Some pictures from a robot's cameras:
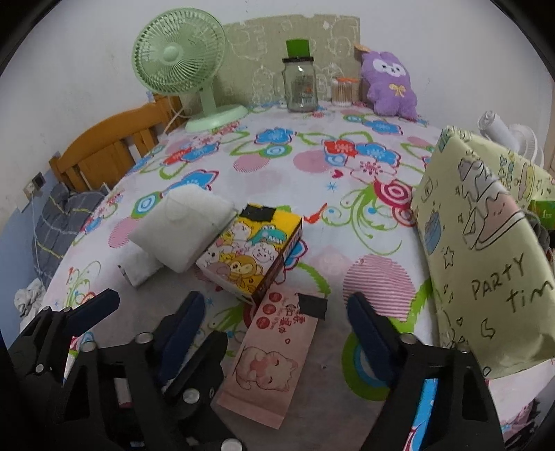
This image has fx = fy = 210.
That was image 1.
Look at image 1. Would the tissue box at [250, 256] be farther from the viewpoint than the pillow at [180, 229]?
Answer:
no
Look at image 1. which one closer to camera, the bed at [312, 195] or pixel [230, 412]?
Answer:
pixel [230, 412]
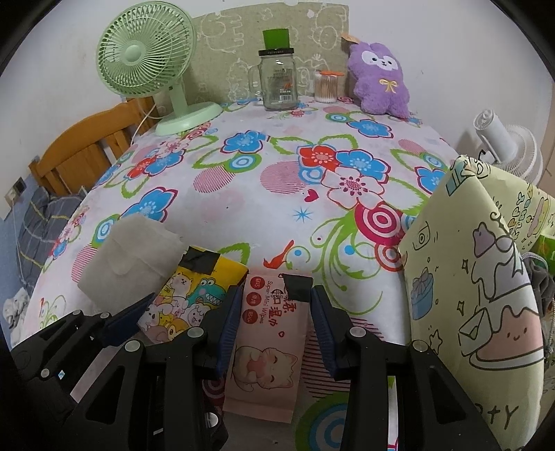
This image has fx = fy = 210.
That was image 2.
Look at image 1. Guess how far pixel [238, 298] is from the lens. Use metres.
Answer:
about 0.152 m
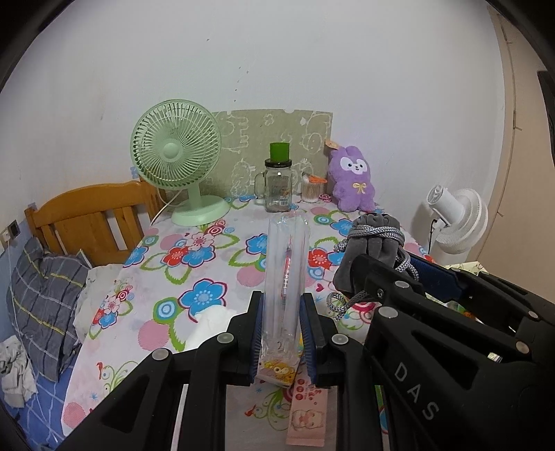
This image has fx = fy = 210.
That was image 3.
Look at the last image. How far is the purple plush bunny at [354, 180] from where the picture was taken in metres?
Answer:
about 0.582 m
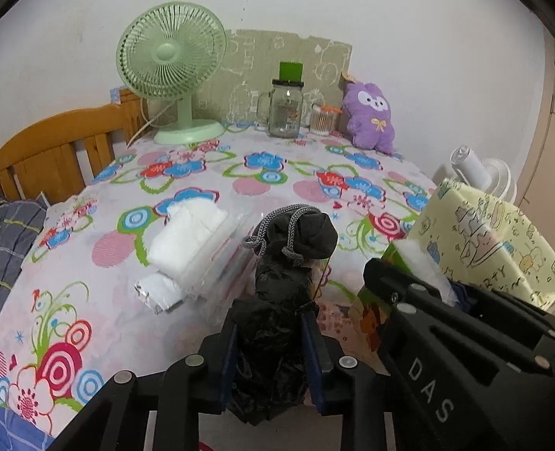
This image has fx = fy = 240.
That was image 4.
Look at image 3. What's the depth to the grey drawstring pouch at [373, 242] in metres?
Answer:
about 0.128 m
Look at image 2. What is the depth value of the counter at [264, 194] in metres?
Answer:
about 0.218 m
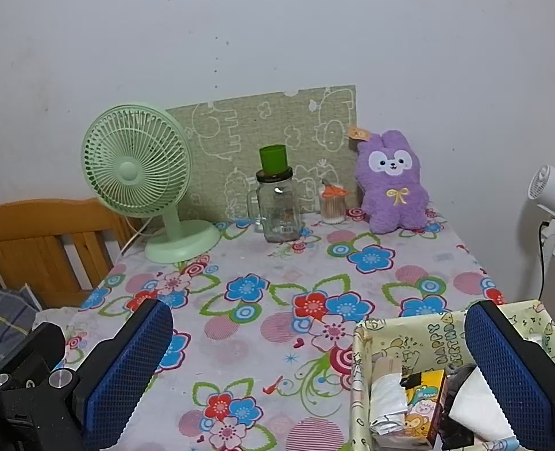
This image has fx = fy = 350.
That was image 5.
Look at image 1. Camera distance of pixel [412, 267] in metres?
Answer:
about 0.147 m
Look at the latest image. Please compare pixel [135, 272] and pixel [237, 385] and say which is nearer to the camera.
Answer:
pixel [237, 385]
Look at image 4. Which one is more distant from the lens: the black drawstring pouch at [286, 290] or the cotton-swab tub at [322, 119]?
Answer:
the cotton-swab tub
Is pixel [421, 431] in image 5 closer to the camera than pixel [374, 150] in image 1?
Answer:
yes
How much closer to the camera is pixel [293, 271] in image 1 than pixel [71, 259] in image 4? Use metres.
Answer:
0.033 m
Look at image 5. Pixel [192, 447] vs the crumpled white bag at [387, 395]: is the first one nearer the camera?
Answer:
no
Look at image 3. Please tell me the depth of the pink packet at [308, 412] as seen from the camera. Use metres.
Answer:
about 0.177 m
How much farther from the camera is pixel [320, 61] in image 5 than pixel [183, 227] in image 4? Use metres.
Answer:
0.513 m
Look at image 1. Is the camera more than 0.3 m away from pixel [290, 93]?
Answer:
yes
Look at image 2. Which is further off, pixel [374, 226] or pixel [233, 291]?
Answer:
pixel [374, 226]
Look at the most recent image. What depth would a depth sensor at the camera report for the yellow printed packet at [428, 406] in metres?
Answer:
about 0.249 m
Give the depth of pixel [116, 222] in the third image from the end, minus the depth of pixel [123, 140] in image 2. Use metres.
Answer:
0.126 m
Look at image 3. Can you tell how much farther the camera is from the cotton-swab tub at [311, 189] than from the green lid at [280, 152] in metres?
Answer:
about 0.116 m
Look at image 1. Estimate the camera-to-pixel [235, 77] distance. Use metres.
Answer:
about 0.496 m
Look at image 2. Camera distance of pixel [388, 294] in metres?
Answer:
about 0.138 m
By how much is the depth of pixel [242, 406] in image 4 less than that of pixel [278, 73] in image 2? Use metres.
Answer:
0.243 m
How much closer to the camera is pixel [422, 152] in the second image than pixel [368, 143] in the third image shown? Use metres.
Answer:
0.380 m
